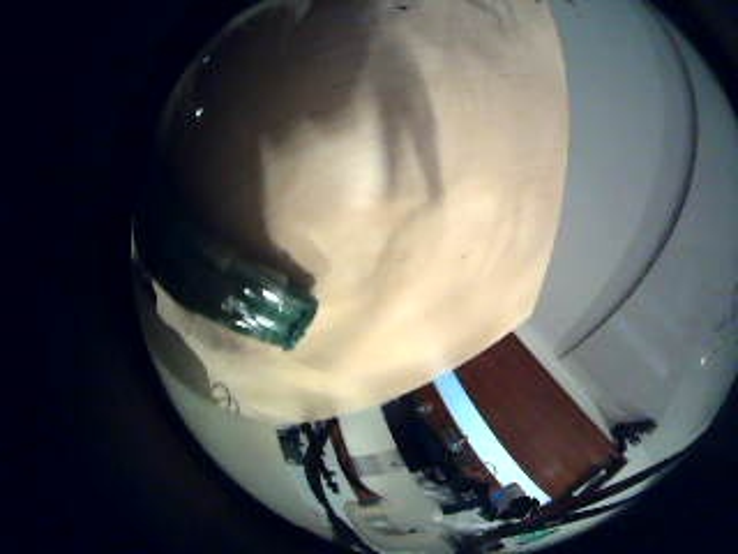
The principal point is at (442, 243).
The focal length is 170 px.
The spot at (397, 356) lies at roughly 11.7 centimeters from the camera.
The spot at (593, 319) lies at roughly 61.7 centimeters from the camera.
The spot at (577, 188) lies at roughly 48.6 centimeters from the camera.
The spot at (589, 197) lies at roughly 45.9 centimeters from the camera.
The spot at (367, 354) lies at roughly 9.9 centimeters from the camera.
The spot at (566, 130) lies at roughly 8.1 centimeters from the camera.
